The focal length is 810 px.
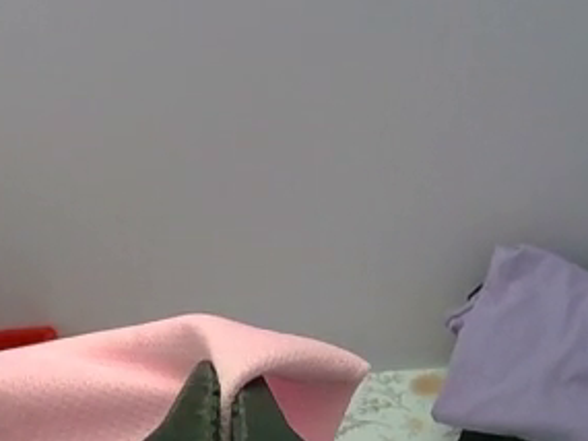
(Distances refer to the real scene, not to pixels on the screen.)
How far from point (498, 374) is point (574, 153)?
0.777 ft

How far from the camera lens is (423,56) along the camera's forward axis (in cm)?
80.7

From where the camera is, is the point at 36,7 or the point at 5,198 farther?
the point at 5,198

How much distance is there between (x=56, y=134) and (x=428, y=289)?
0.453 metres

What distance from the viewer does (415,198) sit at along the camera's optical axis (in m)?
0.875

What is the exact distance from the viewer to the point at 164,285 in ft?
3.193

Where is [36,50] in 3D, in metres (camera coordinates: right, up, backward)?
(-0.275, 0.181, -0.858)

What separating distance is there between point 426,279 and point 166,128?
13.09 inches

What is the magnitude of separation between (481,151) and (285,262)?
24.9 centimetres

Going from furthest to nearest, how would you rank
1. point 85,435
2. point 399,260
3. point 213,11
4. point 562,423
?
1. point 399,260
2. point 213,11
3. point 562,423
4. point 85,435

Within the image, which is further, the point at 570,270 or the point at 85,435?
the point at 570,270

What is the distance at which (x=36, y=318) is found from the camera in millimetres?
1030

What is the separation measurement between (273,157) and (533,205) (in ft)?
0.904

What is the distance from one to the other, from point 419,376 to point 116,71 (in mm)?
476

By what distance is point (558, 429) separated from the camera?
70.7 centimetres

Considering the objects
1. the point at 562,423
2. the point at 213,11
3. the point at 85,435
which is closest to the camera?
the point at 85,435

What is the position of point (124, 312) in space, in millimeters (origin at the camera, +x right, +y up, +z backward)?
(-212, -115, -1000)

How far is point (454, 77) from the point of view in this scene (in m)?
0.812

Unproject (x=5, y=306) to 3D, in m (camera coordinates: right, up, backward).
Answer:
(-0.377, -0.111, -1.028)

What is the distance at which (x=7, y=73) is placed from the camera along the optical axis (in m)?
0.875

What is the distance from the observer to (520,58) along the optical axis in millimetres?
795

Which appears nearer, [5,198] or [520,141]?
[520,141]

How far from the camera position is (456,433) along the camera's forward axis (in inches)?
32.84
